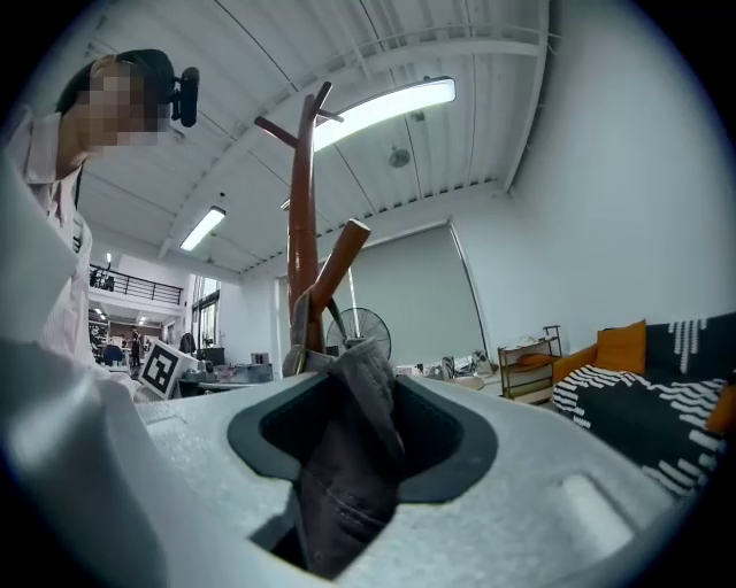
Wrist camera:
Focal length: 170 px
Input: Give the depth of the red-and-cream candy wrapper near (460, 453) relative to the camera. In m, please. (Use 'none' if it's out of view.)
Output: none
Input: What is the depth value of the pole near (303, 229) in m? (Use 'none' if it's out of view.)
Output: approx. 0.17 metres
